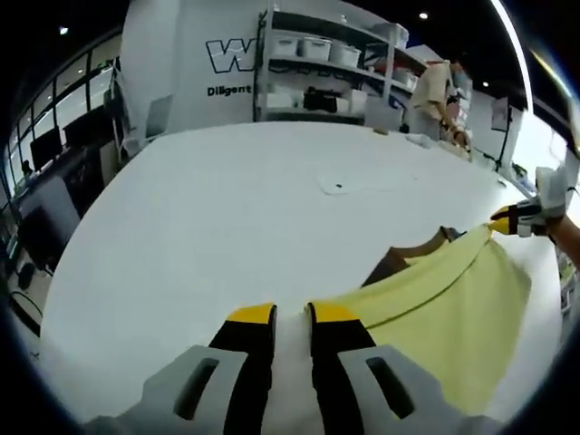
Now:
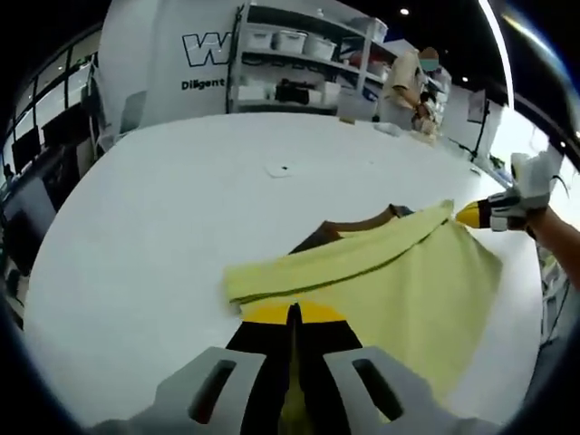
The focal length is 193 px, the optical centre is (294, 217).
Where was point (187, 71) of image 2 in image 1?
[212, 77]
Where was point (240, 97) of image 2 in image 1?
[268, 105]
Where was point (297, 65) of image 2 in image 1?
[323, 73]
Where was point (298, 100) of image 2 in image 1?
[326, 108]
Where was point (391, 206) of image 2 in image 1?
[442, 228]
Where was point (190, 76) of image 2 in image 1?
[216, 82]
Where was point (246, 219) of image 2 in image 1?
[309, 245]
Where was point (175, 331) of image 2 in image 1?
hidden
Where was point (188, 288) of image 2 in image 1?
hidden
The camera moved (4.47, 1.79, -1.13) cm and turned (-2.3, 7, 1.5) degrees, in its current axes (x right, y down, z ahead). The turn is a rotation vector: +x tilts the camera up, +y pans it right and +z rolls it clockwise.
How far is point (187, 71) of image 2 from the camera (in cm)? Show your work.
Match in image 1: (212, 77)
Lens distortion: too large to triangulate
Estimated depth ~ 146.7 cm
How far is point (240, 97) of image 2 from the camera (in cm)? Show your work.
Match in image 1: (268, 105)
Lens distortion: too large to triangulate
Estimated depth ~ 150.6 cm
